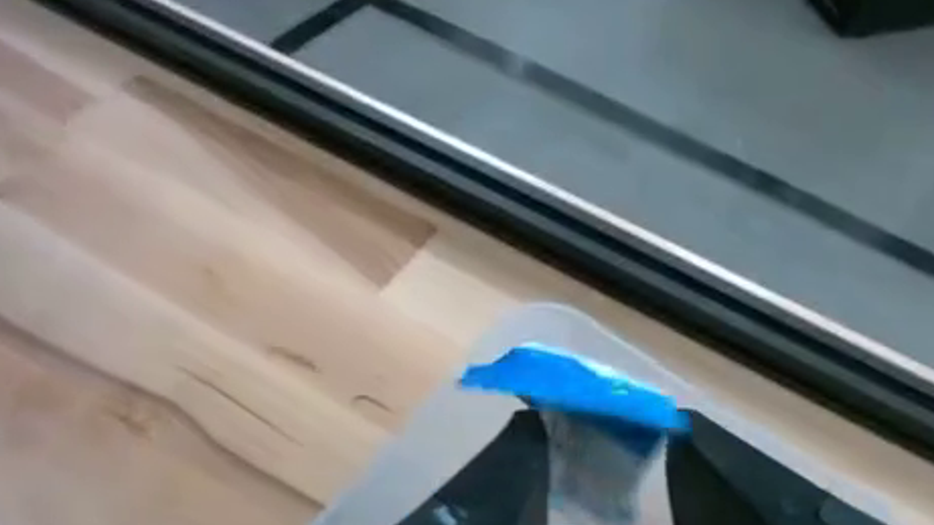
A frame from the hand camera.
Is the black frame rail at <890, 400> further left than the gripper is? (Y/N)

N

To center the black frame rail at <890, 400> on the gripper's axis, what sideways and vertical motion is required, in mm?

right 114, then down 55

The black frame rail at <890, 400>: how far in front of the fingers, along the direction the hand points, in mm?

127

